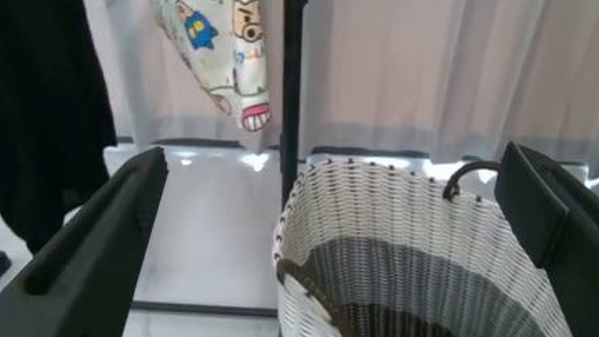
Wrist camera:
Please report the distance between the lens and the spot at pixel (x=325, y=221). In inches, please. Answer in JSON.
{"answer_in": 30}

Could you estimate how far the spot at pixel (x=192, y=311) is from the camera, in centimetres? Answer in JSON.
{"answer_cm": 100}

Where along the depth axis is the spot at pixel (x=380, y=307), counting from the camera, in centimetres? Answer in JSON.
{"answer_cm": 84}

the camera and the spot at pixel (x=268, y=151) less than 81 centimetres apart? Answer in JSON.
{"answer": false}

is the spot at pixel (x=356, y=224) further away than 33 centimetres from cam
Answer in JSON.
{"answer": true}

